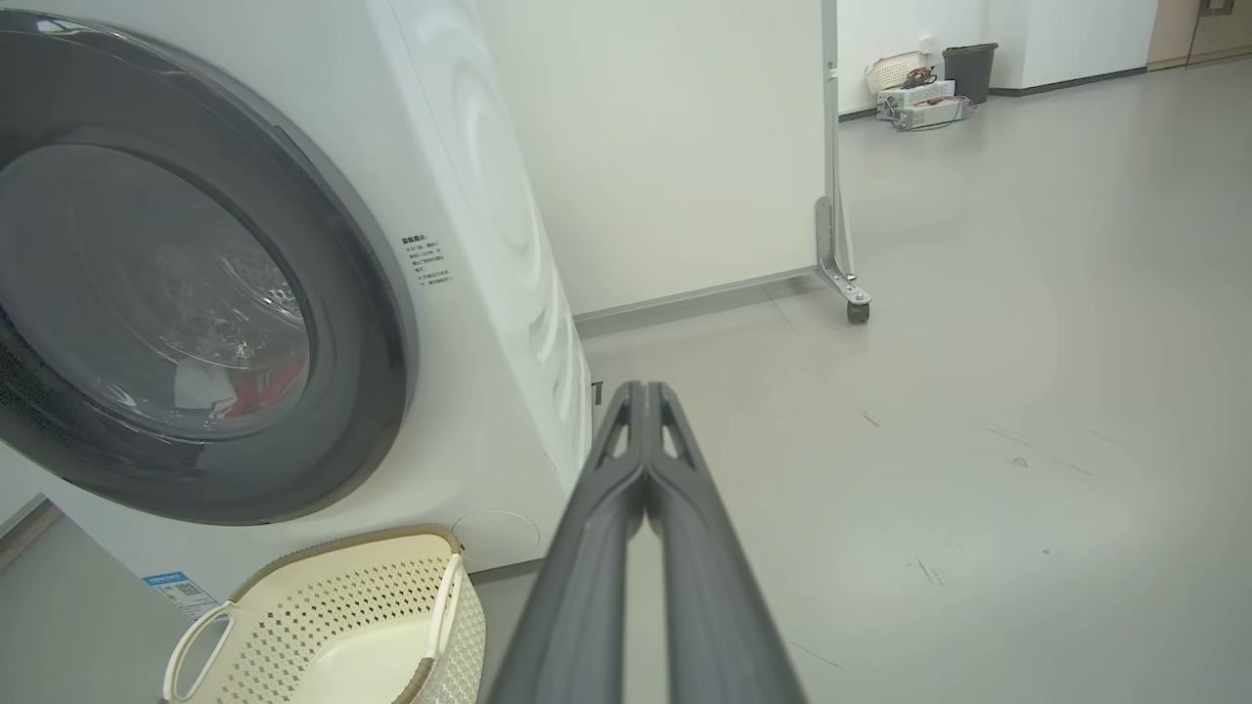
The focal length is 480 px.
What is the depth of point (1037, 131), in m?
1.946
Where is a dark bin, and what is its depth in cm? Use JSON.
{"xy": [971, 70], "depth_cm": 229.2}
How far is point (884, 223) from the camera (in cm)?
144.6
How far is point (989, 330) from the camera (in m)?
0.900
